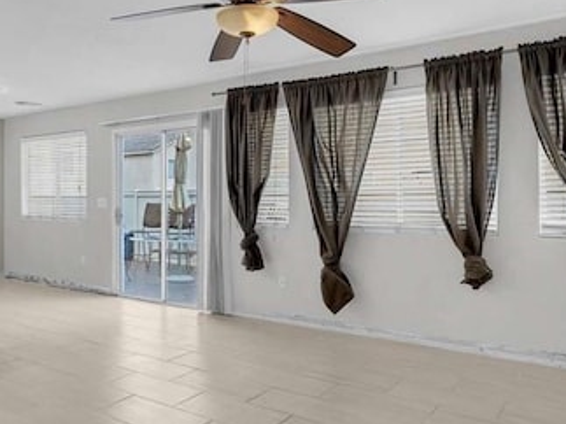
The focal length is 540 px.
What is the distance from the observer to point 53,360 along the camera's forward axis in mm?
4107

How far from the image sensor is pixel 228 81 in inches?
236

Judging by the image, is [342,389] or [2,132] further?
[2,132]

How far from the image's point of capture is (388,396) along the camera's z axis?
3.61 metres

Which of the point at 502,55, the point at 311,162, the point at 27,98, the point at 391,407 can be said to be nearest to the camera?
the point at 391,407

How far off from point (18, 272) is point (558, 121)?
296 inches

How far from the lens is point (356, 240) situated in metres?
5.18

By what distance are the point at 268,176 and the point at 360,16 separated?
199 cm

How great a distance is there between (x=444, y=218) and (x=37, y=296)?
16.6 feet

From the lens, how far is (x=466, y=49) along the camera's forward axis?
4.64 meters

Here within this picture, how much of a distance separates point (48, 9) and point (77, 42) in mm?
807

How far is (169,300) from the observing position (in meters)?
6.59

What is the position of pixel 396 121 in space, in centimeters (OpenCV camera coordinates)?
(100, -81, 500)

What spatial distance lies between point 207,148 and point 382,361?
305cm

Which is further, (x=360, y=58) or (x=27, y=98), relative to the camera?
(x=27, y=98)

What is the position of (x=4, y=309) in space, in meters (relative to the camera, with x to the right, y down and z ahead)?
(-3.18, 1.11, 5.92)

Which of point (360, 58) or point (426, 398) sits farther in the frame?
point (360, 58)

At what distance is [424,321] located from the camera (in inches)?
192

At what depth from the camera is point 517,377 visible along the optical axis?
409cm

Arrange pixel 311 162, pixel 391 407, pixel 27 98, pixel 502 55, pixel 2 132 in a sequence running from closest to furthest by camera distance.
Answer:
pixel 391 407 < pixel 502 55 < pixel 311 162 < pixel 27 98 < pixel 2 132

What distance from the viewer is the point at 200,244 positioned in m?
6.16

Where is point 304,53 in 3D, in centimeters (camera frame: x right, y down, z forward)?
(18, -147, 508)

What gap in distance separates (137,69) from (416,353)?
379 cm
